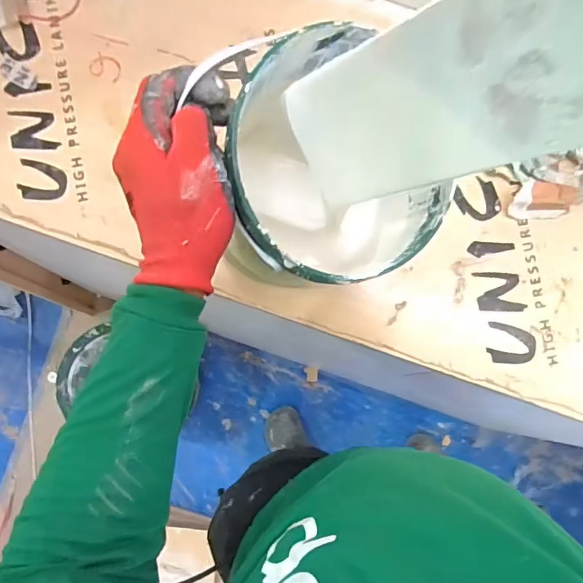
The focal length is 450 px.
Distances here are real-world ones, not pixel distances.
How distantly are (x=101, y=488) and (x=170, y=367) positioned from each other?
0.094 metres

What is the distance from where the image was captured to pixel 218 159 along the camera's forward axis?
30.9 centimetres

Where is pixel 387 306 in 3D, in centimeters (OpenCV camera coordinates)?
(11.5, 2.3, 54.9)

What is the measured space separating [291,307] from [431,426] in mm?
1018

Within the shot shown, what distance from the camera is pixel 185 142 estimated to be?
30.7 centimetres

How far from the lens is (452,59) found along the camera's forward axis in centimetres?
25.2

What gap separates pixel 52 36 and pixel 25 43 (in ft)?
0.115

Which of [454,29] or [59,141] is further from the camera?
[59,141]

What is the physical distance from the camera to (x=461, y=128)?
26.7cm

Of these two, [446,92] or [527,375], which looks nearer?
[446,92]

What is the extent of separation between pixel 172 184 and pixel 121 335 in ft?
0.359

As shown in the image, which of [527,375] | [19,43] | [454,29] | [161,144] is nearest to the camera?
[454,29]

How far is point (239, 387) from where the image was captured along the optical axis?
1.394 metres

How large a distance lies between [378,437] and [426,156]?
1.220 metres

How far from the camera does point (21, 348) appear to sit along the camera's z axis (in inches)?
55.33

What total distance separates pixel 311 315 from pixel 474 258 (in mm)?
207

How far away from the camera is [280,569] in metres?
0.280

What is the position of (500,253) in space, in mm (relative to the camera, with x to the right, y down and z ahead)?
(252, -40, 569)

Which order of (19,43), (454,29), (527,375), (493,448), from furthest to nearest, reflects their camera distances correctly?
1. (493,448)
2. (19,43)
3. (527,375)
4. (454,29)

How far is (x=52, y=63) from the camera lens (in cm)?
60.9

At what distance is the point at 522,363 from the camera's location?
540 mm

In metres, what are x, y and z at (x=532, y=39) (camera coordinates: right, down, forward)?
(0.106, -0.108, 0.223)

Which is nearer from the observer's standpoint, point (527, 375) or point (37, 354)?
point (527, 375)
